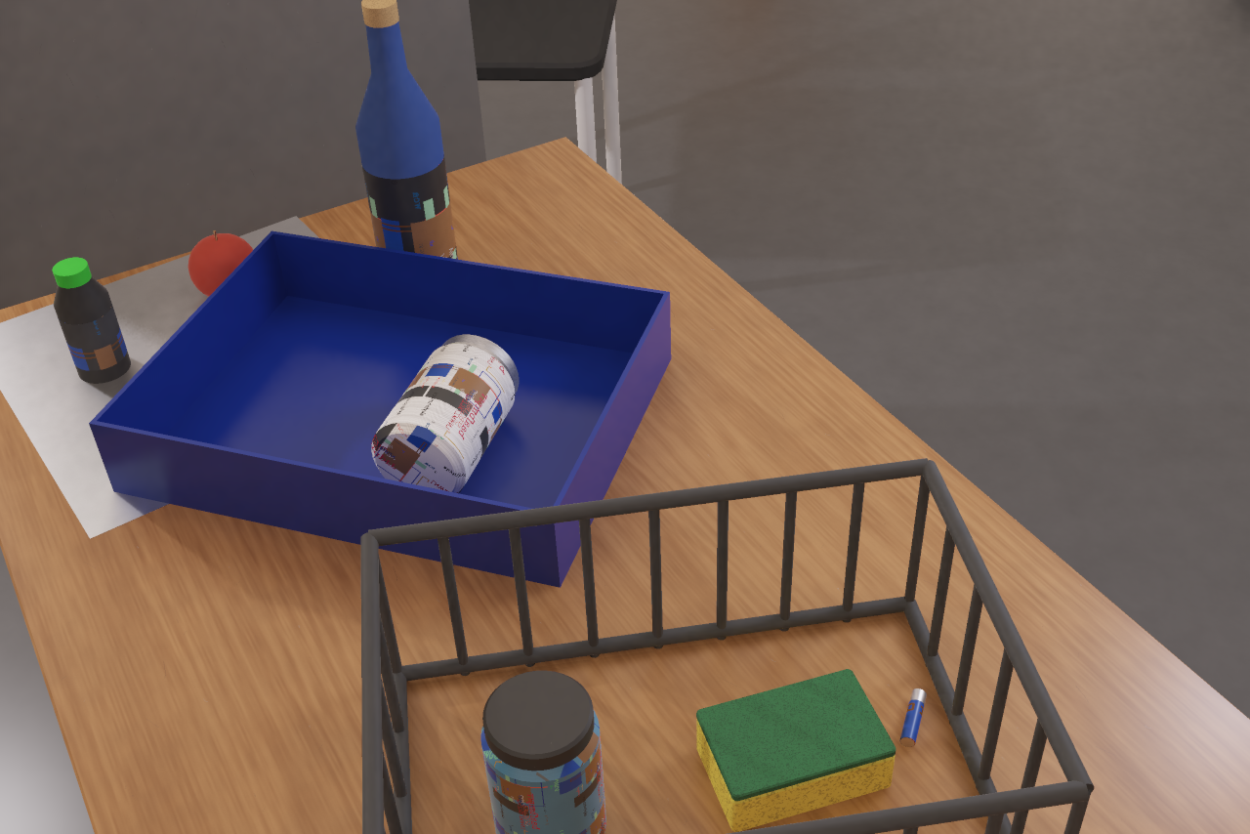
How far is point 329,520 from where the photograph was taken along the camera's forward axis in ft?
3.633

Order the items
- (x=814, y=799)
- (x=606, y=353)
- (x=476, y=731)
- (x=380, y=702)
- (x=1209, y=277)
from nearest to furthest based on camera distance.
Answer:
(x=380, y=702) → (x=814, y=799) → (x=476, y=731) → (x=606, y=353) → (x=1209, y=277)

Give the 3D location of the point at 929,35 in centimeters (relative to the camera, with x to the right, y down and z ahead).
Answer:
(70.1, -87.8, 321.6)

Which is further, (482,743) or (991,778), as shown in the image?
(991,778)

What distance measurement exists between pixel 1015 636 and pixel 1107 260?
1.819m

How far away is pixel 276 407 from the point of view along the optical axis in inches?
49.18

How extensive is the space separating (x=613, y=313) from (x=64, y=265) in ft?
1.607

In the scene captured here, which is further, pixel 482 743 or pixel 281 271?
pixel 281 271

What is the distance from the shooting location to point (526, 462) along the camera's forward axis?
1.180 metres

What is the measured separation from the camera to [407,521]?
1.078m

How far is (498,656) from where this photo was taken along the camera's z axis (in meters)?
1.003

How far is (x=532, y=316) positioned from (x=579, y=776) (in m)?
0.569

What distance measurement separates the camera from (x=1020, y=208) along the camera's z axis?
2625mm

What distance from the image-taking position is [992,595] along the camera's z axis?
33.43 inches

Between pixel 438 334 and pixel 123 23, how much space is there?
58.6 centimetres

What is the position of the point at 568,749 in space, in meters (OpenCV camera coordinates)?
(-0.033, 0.193, 0.810)

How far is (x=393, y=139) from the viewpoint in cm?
123.9
